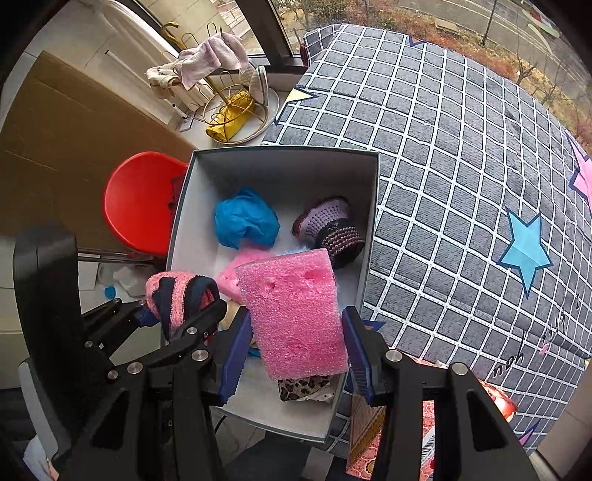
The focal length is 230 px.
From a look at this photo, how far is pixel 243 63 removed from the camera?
0.641 m

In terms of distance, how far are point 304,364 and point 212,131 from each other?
105.5 centimetres

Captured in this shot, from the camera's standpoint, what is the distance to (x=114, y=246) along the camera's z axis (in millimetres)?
681

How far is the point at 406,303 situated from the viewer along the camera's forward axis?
24.9 cm

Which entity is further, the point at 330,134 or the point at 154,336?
the point at 154,336

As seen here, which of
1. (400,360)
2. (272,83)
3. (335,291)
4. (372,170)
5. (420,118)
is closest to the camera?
(400,360)

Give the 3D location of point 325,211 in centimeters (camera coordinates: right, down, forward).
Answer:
(2.8, -4.4, 23.5)

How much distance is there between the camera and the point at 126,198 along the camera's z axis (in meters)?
0.487

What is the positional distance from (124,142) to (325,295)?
837 millimetres

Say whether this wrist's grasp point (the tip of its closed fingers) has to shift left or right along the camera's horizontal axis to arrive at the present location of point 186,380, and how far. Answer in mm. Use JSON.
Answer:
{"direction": "left", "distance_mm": 38}

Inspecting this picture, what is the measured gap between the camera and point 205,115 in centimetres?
101.5

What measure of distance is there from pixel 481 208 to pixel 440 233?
7.8 centimetres

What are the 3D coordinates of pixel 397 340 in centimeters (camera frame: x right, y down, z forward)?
(12.2, 10.7, 24.7)

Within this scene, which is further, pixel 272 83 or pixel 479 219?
pixel 272 83

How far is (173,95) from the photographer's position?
1.800ft

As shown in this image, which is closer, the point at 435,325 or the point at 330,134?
the point at 435,325

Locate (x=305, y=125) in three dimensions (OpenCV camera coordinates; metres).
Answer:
(0.010, -0.185, 0.297)

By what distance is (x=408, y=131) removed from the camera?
0.856 feet

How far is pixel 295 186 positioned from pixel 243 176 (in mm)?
70

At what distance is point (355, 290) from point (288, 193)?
0.489 feet

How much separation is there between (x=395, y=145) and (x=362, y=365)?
287mm

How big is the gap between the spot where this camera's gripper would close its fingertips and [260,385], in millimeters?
206

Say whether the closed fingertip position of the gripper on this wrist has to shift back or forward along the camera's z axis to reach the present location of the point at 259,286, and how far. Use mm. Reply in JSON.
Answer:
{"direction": "back", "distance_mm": 19}

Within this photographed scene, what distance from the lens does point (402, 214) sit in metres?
0.257

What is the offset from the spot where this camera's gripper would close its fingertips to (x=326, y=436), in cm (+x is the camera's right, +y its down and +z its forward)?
(2.6, 13.9, 3.7)

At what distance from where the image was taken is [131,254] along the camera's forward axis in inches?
30.00

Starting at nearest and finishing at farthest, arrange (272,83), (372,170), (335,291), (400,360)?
(400,360)
(335,291)
(372,170)
(272,83)
